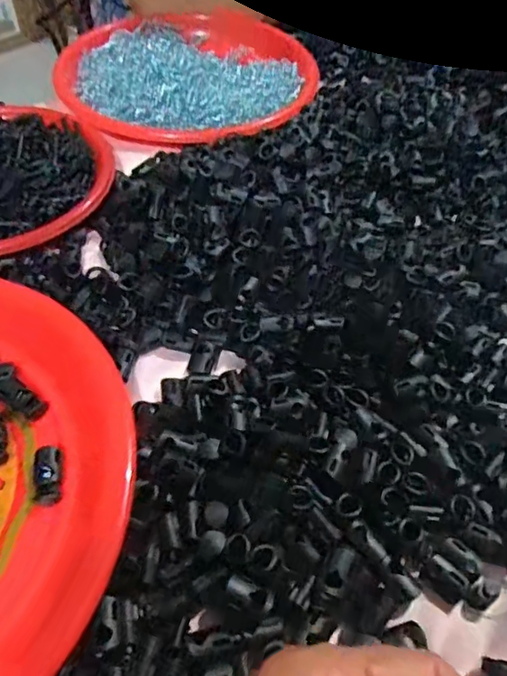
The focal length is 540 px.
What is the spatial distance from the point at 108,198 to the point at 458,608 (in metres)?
0.314

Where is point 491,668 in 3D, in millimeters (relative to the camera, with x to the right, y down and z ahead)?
(94, 131, 214)

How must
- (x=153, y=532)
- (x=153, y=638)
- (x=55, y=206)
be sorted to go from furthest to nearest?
1. (x=55, y=206)
2. (x=153, y=532)
3. (x=153, y=638)

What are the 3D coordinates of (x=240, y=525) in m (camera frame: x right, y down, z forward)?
(-0.006, 0.083, 0.239)

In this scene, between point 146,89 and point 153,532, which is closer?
point 153,532

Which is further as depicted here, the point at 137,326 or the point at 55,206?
the point at 55,206

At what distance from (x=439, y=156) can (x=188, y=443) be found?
10.94 inches

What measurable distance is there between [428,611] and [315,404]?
10.6cm

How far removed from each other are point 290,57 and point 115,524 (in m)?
0.450

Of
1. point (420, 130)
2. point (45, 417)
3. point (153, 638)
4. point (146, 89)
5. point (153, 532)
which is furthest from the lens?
point (146, 89)

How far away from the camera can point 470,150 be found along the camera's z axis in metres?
0.390

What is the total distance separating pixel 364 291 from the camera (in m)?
0.318

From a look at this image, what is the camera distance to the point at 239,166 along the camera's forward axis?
0.350 metres

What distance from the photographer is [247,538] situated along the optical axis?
0.776 feet

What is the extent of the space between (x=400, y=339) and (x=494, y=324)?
0.063m

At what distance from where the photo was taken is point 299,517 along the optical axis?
244mm

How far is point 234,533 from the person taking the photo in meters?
0.237

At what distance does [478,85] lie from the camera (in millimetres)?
444

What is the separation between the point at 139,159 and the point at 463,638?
0.363m

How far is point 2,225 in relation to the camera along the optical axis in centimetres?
34.3

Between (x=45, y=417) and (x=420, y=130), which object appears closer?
(x=45, y=417)

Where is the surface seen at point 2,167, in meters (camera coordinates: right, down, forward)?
(-0.171, -0.117, 0.369)

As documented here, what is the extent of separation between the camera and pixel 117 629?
8.36 inches
